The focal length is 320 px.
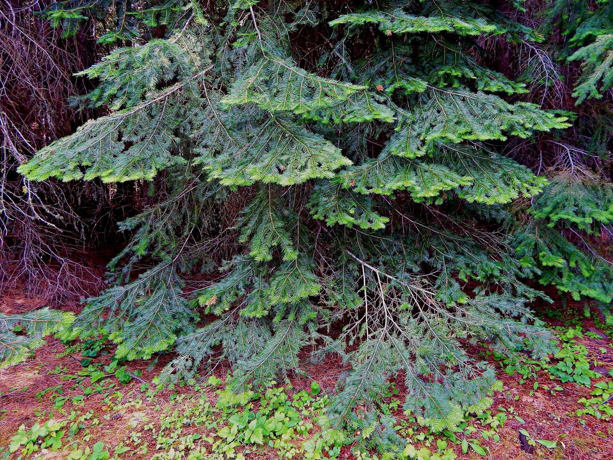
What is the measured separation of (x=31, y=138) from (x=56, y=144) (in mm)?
2542

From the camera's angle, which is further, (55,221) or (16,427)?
(55,221)

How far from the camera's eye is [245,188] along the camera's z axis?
4.32 m

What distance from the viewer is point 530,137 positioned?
4.34 meters

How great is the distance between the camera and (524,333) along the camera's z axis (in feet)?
11.0

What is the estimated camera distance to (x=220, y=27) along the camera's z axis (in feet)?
12.0

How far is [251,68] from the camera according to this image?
9.16ft

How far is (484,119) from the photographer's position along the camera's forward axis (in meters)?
2.86

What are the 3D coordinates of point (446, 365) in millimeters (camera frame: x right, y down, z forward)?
(1353, 1307, 3131)

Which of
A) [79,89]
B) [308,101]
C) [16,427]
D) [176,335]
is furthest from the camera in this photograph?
[79,89]

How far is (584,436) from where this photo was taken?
2957mm

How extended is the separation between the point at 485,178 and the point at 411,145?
819mm

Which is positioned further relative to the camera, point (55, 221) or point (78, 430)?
point (55, 221)

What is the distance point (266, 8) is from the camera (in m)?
3.71

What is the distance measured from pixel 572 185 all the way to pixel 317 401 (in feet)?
12.9

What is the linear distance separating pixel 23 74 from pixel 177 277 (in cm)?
341

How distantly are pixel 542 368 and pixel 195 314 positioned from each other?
4.23m

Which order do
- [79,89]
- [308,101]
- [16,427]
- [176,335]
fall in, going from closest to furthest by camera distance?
1. [308,101]
2. [16,427]
3. [176,335]
4. [79,89]

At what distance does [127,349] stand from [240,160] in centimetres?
238

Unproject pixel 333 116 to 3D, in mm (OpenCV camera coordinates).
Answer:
(229, -961, 2750)

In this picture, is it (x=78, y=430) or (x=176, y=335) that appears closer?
(x=78, y=430)

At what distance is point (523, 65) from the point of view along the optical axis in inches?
176

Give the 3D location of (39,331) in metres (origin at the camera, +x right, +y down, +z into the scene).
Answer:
(-1.93, 0.73, 2.35)
